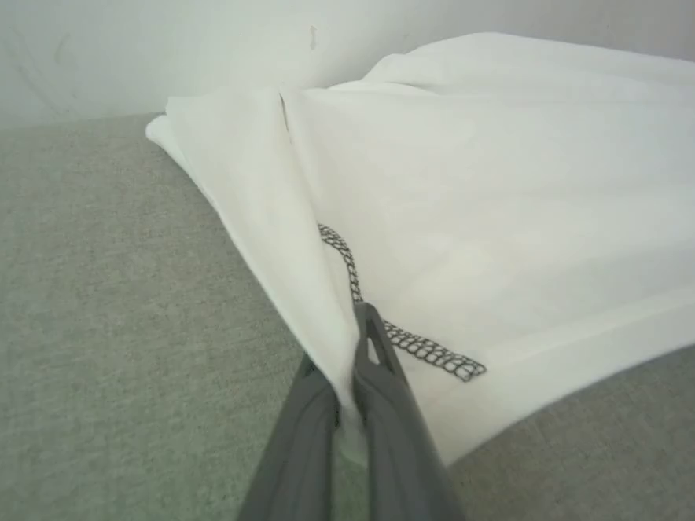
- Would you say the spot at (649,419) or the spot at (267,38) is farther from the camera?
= spot at (267,38)
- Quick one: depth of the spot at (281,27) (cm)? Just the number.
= 38.8
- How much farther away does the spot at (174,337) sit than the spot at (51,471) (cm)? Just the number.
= 3.1
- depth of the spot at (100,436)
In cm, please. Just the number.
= 12.1
